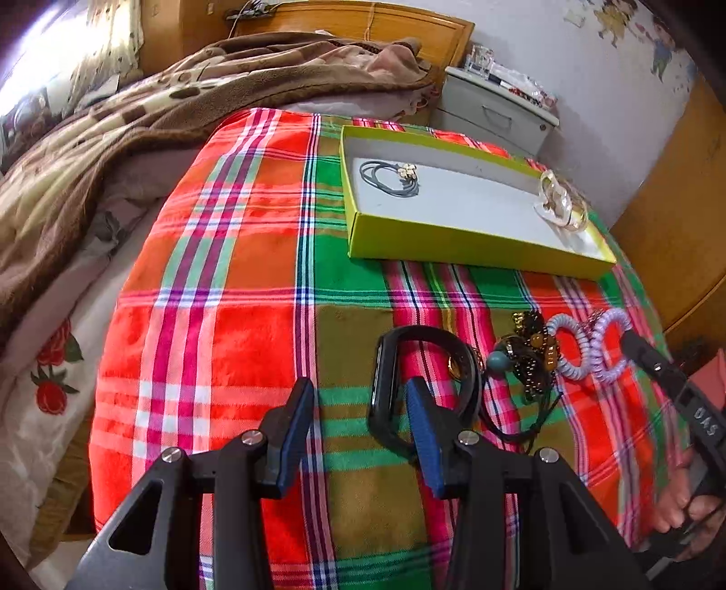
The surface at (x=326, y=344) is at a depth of 13.6 cm.
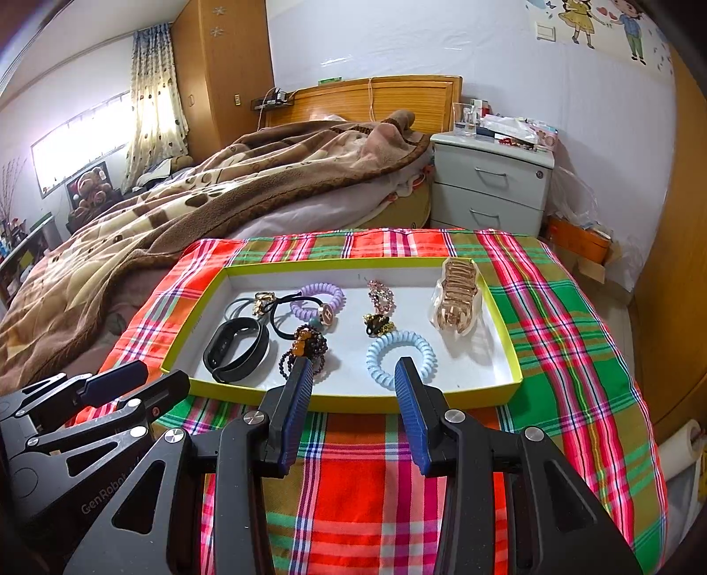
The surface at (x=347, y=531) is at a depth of 11.7 cm.
